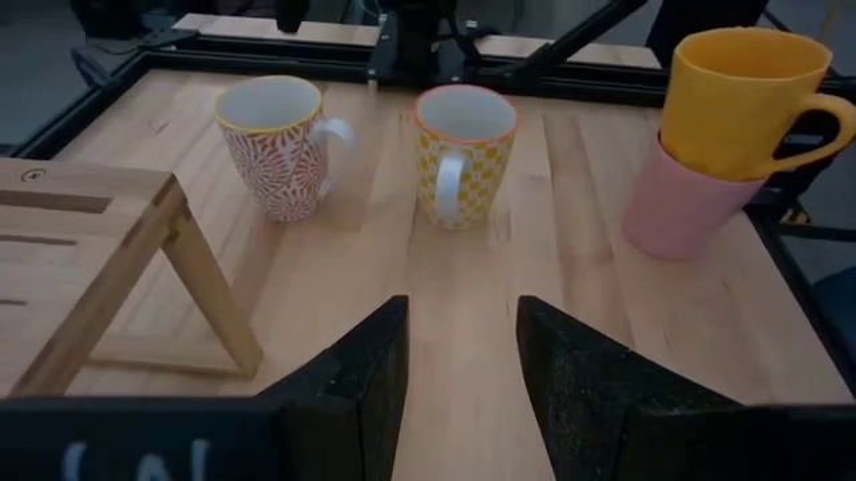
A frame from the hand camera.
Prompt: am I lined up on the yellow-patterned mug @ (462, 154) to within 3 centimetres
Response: Yep.

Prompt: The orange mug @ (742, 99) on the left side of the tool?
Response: Nope.

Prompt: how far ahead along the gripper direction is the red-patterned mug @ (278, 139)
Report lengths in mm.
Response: 240 millimetres.

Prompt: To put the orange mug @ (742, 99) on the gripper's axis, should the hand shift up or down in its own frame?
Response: Shift up.

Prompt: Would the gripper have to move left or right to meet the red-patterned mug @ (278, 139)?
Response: Left, no doubt.

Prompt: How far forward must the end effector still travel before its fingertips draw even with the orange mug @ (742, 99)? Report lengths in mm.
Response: 196 millimetres or so.

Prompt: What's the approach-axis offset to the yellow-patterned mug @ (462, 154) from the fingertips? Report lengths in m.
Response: Approximately 0.24 metres.

